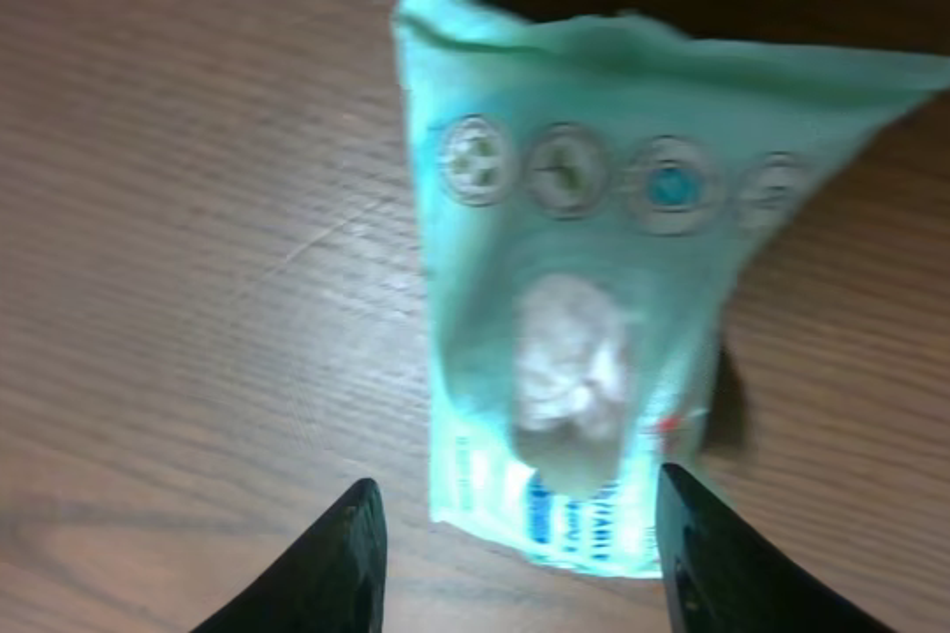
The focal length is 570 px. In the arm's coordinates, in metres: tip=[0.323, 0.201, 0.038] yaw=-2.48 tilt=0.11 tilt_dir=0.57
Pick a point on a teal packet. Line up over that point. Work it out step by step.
Teal packet: at (627, 146)
Going straight down, the gripper lands at: (517, 449)
Gap right in the picture ≈ 0.016 m
Gap up in the picture ≈ 0.058 m
Picture right, in the arm's axes = (cos(yaw), sin(yaw)) = (cos(-2.48), sin(-2.48)) = (-0.789, -0.614)
Picture up, in the arm's axes = (-sin(yaw), cos(yaw)) = (0.614, -0.789)
Move = gap right × picture right + gap up × picture up = 0.016 × (-0.789, -0.614) + 0.058 × (0.614, -0.789) = (0.023, -0.056) m
Goal = tip + move = (0.323, 0.201) + (0.023, -0.056) = (0.346, 0.145) m
Distance to move = √(0.023² + (-0.056)²) = 0.061 m
Lined up to begin with (within 0.02 m)? 0.061 ≥ 0.02, so no
